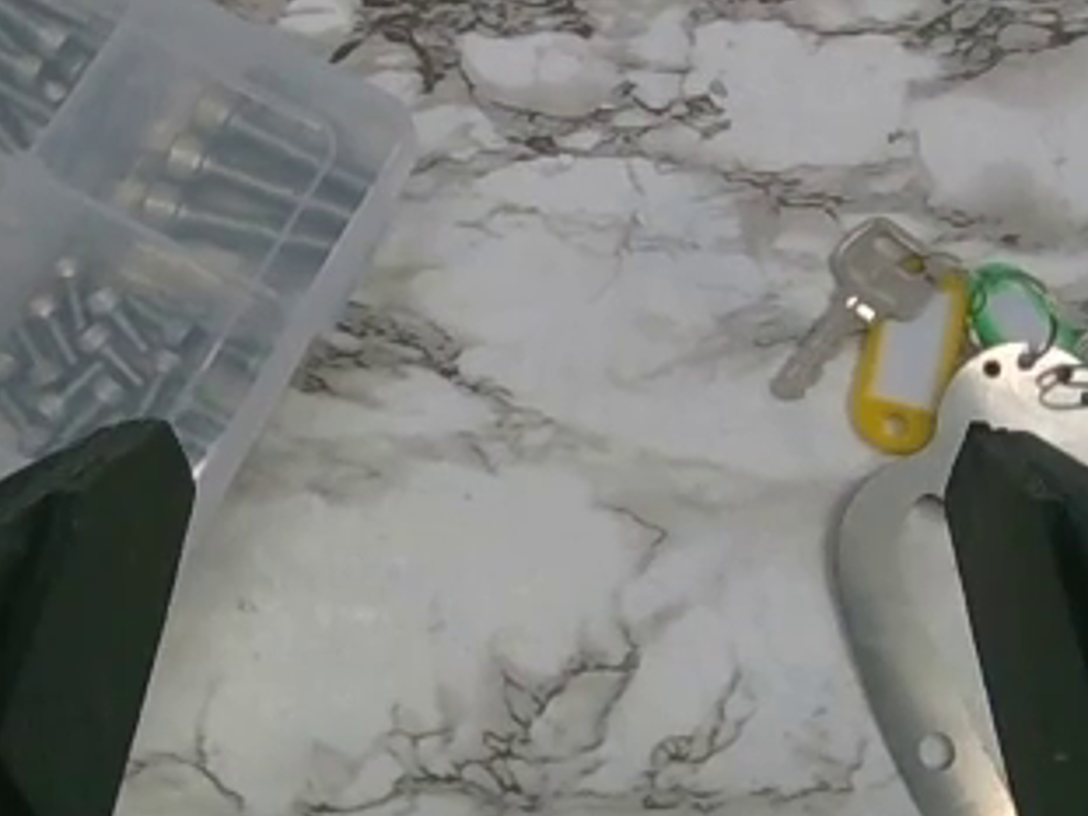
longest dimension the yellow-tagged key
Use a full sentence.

The span of the yellow-tagged key along its longest direction is 1.7 in.

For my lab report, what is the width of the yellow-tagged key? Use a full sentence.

The breadth of the yellow-tagged key is about 0.9 in.

